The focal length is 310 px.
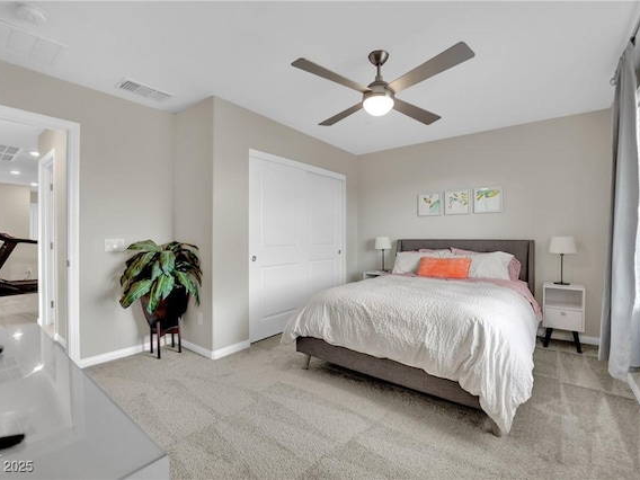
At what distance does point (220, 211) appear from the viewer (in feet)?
10.6

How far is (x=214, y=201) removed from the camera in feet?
10.4

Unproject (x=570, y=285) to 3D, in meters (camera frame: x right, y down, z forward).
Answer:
(2.78, 0.50, 3.38)

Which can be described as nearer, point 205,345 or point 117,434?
point 117,434

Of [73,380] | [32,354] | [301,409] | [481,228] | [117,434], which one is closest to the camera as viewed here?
[117,434]

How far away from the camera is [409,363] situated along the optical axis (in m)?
2.17

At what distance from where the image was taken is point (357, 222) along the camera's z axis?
5.39m

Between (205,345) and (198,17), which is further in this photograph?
(205,345)

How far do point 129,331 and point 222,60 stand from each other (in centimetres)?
277

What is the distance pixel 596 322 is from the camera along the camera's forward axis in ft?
11.1

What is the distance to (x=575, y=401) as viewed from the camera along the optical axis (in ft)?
7.36

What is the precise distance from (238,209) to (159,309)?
1.26 m

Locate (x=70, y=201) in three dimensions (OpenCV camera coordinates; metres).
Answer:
(-2.29, -0.36, 2.96)

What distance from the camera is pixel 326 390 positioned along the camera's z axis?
2.48 metres

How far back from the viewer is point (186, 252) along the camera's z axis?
3.35 metres

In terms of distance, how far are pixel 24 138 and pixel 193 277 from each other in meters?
3.23

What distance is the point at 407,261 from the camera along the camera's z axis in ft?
13.6

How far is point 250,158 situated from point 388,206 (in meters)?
2.40

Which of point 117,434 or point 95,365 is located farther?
point 95,365

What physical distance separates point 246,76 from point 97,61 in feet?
3.77

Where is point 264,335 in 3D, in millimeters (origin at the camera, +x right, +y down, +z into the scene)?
(-664, 1141, 3783)

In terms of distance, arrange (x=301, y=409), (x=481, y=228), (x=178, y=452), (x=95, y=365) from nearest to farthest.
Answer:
(x=178, y=452) < (x=301, y=409) < (x=95, y=365) < (x=481, y=228)

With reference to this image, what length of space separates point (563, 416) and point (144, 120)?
14.7ft
